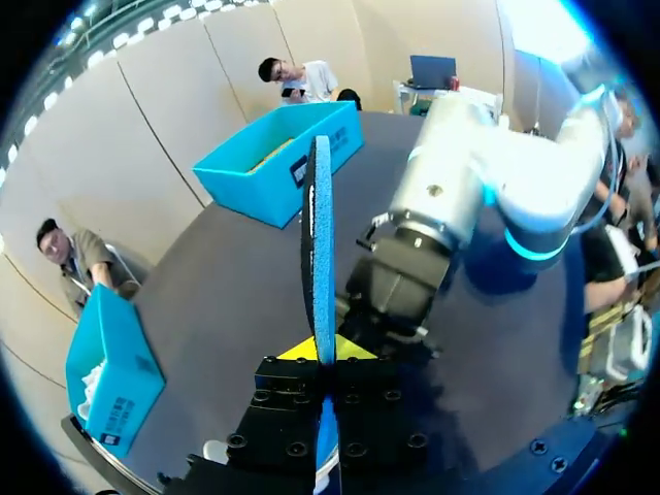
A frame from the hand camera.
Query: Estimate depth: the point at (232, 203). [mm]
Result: 492 millimeters
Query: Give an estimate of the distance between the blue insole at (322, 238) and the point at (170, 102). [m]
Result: 1.80 meters
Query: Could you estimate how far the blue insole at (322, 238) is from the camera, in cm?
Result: 8 centimeters
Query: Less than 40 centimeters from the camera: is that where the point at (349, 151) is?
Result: no
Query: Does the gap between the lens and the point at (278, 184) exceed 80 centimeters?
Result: no
